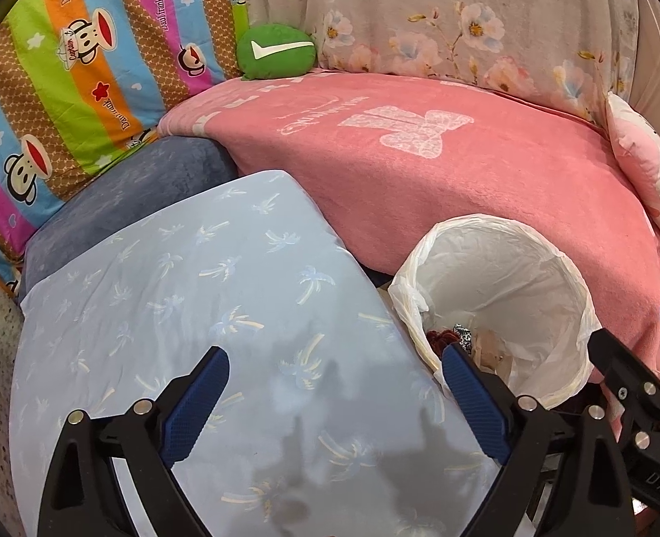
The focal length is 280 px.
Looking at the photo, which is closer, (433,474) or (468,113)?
(433,474)

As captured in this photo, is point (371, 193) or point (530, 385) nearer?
point (530, 385)

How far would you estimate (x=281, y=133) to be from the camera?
0.511 meters

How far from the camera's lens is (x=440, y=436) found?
0.593 feet

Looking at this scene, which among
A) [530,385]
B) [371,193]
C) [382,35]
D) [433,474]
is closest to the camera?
[433,474]

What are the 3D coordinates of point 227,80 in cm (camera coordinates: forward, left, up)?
(95.2, 44.9, 81.2)

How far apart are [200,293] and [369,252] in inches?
12.61

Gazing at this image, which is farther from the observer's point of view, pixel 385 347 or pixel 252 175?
pixel 252 175

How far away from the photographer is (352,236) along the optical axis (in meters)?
0.534

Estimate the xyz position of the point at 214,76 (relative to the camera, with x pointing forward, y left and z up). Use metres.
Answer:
(0.890, 0.490, 0.801)

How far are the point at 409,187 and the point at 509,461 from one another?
0.395m

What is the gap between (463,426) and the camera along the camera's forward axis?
0.183 metres

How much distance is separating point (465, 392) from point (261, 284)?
0.254m

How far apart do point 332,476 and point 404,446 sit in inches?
2.41

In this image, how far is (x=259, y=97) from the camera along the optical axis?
2.416 ft

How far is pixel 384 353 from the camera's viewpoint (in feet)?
0.776

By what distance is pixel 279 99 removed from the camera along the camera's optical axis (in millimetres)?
690

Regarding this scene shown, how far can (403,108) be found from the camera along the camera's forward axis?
552mm

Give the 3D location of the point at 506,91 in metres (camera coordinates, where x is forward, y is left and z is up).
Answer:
(0.651, -0.586, 0.591)

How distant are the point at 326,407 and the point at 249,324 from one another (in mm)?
116

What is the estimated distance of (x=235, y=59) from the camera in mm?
925

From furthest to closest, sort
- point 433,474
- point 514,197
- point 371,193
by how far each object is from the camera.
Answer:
point 371,193 > point 514,197 > point 433,474

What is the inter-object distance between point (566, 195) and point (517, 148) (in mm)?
153
